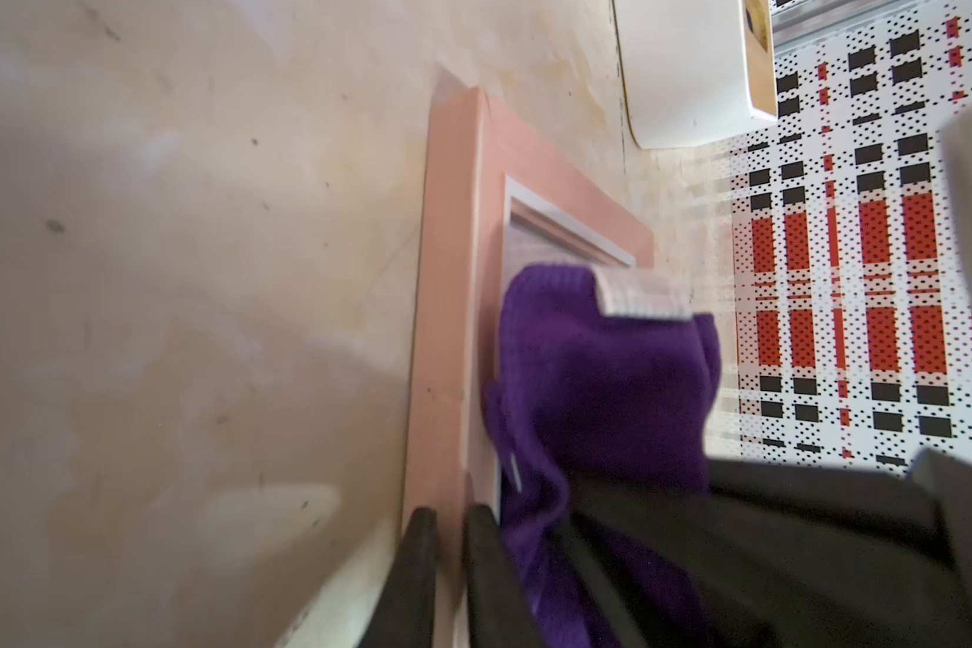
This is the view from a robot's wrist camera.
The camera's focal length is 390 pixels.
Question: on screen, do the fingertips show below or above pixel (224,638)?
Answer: Above

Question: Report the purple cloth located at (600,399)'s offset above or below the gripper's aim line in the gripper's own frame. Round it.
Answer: 0.02 m up

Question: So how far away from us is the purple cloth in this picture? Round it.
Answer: About 0.10 m

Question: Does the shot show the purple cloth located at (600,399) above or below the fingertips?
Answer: Above

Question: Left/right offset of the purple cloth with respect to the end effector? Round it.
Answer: 0.04 m to the right

